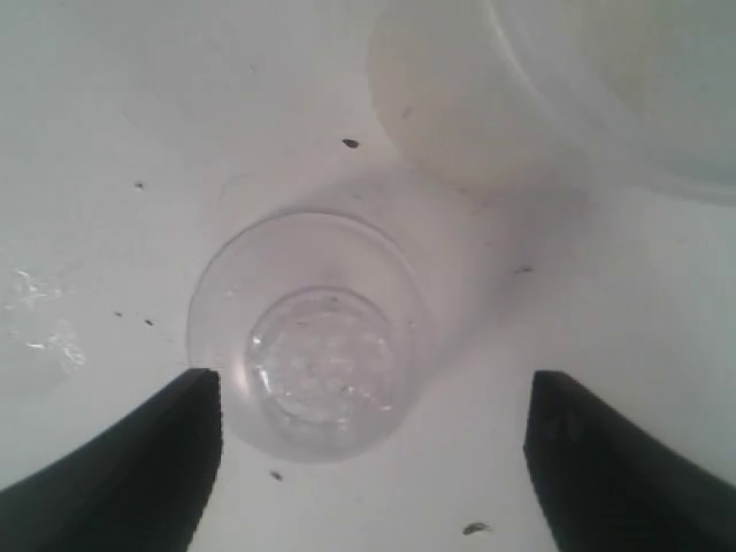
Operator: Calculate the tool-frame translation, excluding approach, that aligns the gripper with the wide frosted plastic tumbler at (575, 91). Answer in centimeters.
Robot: 8.3 cm to the right and 5.1 cm up
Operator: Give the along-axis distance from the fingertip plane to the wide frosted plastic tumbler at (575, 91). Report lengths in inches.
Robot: 5.4 in
